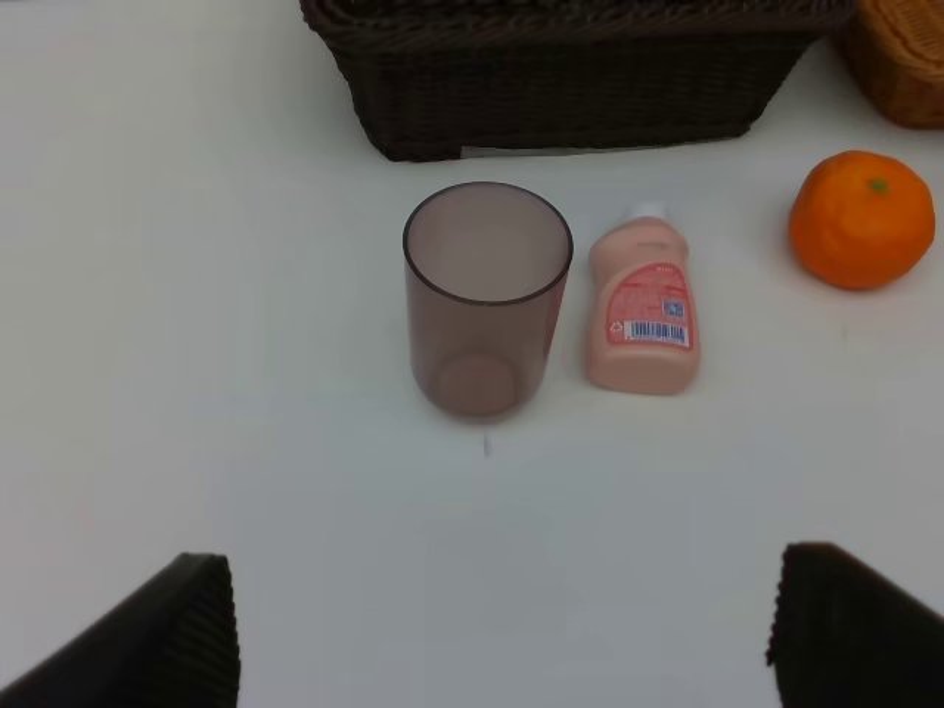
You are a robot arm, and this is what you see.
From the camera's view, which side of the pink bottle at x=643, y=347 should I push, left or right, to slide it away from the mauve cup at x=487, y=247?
left
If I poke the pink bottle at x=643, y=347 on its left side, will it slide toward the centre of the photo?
no
